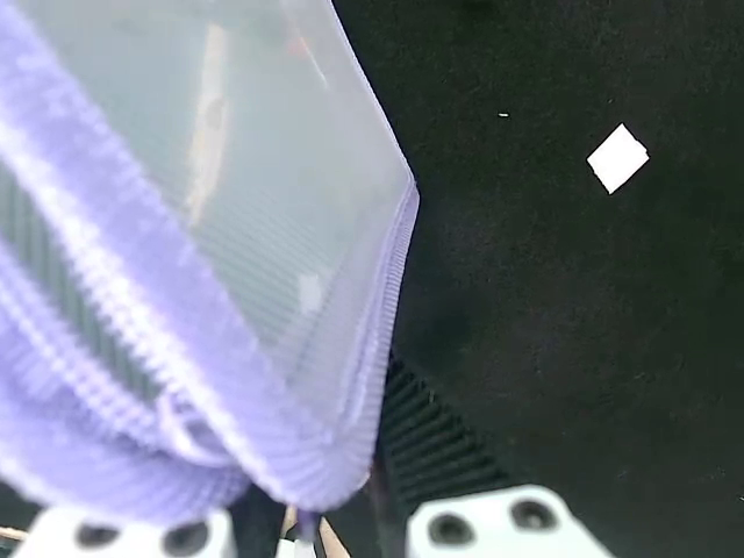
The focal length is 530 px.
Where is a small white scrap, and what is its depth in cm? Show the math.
Location: (616, 157)
Endpoints: (601, 144), (633, 175)
Apparent size = √((633 − 601)² + (175 − 144)²) = 45 px
True size ≈ 2.2 cm
Depth = focal length × true size ÷ apparent size = 530 × 2.2 ÷ 45 = 25.9 cm
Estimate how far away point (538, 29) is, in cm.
23.8
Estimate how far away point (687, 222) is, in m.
0.258
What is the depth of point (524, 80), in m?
0.243
